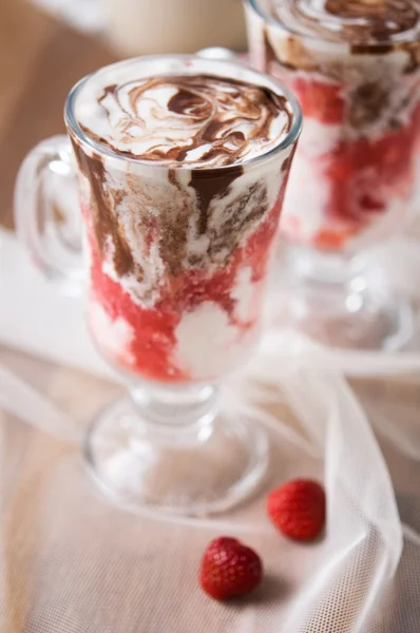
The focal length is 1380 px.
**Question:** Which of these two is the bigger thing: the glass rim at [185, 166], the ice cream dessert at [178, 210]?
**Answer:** the ice cream dessert

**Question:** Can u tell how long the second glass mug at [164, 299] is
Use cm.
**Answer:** 14.8 centimetres

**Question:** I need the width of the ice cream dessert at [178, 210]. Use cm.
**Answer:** 5.9 centimetres

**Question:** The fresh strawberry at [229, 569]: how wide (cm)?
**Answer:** 1.9 centimetres

